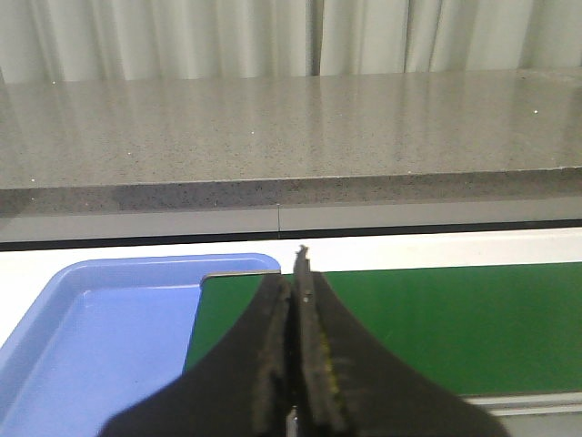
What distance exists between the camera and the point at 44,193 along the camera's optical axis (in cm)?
58.4

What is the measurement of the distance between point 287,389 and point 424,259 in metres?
0.509

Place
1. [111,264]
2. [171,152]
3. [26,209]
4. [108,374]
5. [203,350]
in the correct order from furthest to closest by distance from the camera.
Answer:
[171,152] > [26,209] > [111,264] > [108,374] > [203,350]

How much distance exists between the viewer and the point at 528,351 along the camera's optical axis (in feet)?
1.153

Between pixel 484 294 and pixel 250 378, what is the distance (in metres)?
0.393

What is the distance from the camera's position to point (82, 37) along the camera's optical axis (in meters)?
1.063

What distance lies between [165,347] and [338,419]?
426mm

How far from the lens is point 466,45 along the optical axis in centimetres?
116.3

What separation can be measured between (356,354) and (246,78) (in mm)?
1107

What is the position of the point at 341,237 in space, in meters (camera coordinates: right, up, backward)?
(0.071, -0.056, -0.637)

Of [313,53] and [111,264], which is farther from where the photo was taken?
[313,53]

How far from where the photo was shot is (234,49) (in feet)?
3.704

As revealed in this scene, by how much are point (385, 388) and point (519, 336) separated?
0.355 m

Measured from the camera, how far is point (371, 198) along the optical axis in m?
0.602

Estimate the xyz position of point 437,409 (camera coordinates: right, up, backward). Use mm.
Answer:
(20, -29, -62)

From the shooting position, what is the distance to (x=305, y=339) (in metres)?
0.087

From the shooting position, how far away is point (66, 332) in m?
0.472

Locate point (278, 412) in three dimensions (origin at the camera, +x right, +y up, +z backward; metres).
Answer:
(-0.002, -0.036, -0.076)

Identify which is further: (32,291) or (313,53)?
(313,53)

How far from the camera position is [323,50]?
1.132 metres

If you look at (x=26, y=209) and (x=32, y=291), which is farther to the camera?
(x=26, y=209)

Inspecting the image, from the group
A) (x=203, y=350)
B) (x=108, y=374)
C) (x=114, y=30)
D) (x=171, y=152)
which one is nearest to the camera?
(x=203, y=350)

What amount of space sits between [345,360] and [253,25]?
1.115m
